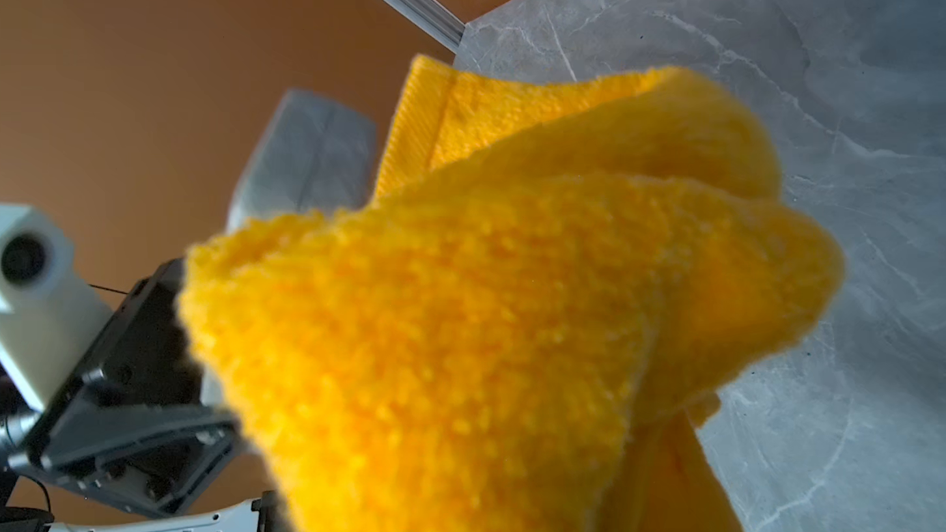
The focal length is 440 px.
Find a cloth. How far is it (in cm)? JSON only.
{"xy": [472, 348], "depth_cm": 5.0}
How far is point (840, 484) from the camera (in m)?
0.249
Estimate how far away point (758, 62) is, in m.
0.367
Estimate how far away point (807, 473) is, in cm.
26.1
